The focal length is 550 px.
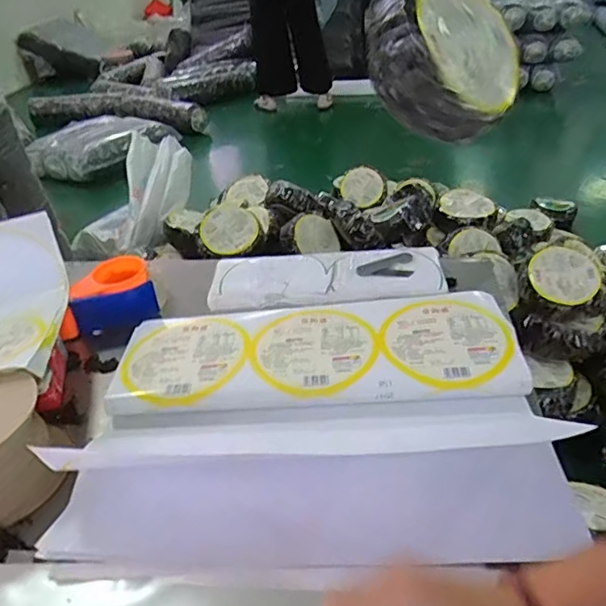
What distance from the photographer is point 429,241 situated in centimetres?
154.3

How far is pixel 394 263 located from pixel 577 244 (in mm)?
1016

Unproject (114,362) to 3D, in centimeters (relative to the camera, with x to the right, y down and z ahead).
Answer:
(-24.8, 7.8, 73.4)

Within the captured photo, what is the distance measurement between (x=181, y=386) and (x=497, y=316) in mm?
397

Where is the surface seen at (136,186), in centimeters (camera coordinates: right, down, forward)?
(-64.6, -45.3, 214.2)

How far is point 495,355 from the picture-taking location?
62.9 centimetres

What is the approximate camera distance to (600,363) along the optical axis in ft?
4.17

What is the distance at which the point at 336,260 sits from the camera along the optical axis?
822mm

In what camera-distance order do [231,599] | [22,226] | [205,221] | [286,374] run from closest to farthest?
1. [231,599]
2. [286,374]
3. [22,226]
4. [205,221]

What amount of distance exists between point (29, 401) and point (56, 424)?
9.6 centimetres

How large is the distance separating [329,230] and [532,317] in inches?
22.17

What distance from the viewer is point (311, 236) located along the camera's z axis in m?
1.47

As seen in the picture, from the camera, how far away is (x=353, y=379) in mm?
624

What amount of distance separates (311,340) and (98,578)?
1.098 feet

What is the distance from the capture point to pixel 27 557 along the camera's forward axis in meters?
0.51

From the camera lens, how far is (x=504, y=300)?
1340 millimetres

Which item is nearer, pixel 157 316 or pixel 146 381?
pixel 146 381

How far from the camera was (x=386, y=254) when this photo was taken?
818 millimetres

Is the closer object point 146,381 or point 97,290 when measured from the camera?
point 146,381

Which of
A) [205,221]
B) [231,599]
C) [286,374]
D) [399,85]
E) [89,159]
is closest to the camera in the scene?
[231,599]

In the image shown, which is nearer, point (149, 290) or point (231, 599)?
point (231, 599)

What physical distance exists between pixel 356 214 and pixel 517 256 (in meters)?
0.47

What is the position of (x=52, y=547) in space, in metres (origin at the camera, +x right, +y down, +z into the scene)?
(-0.218, 0.212, 0.492)
